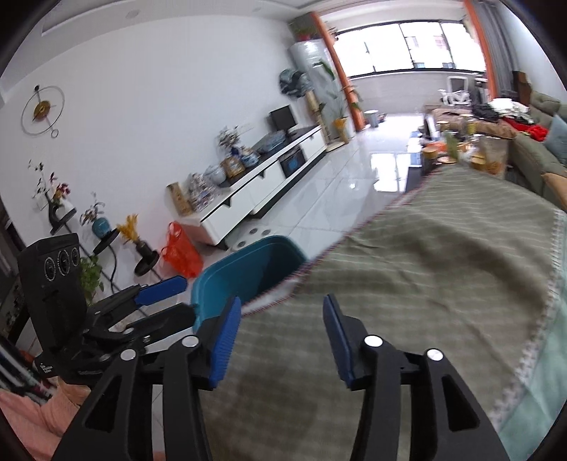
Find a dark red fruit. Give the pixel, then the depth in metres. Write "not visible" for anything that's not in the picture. not visible
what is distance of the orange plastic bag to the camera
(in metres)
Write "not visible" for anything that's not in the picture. I'd estimate 1.45 m.
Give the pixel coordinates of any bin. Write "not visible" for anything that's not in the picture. <248, 270>
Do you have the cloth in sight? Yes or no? Yes.
